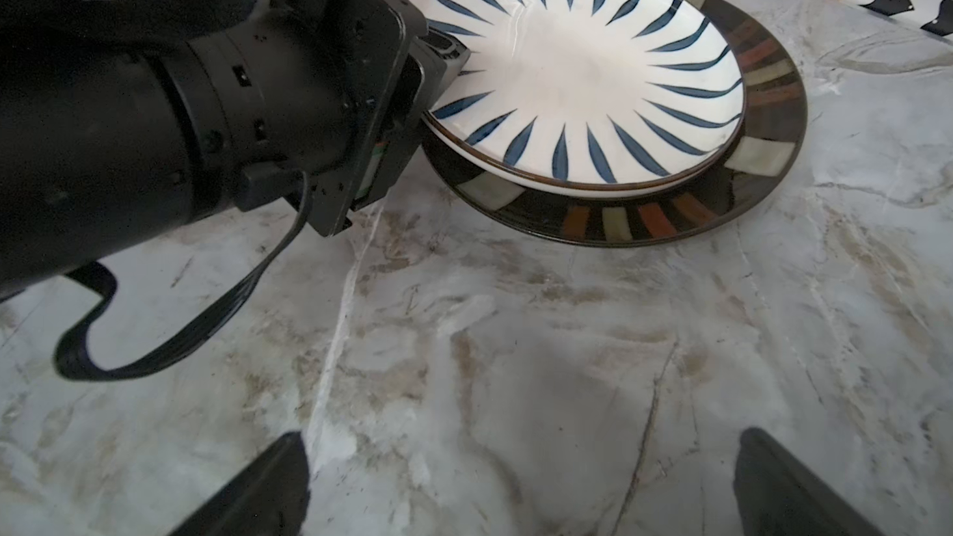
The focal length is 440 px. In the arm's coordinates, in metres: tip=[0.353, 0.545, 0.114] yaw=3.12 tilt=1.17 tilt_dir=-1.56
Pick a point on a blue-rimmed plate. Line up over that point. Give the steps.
Blue-rimmed plate: pixel (595, 99)
Spot straight below the gripper: (538, 513)
Offset right in the picture ≈ 0.039 m
Offset up in the picture ≈ 0.177 m
Picture right, in the arm's axes = (cos(yaw), sin(yaw)) = (cos(3.12), sin(3.12)) = (-1.000, 0.022)
Picture up, in the arm's axes = (-sin(yaw), cos(yaw)) = (-0.022, -1.000)
Move = offset right × picture right + offset up × picture up = 0.039 × (-1.000, 0.022) + 0.177 × (-0.022, -1.000) = (-0.043, -0.176) m
New position = tip + move = (0.353, 0.545) + (-0.043, -0.176) = (0.310, 0.369) m
Distance to move = √((-0.043)² + (-0.176)²) = 0.181 m
Lined up before moving (within 0.02 m)? 0.181 ≥ 0.02, so no
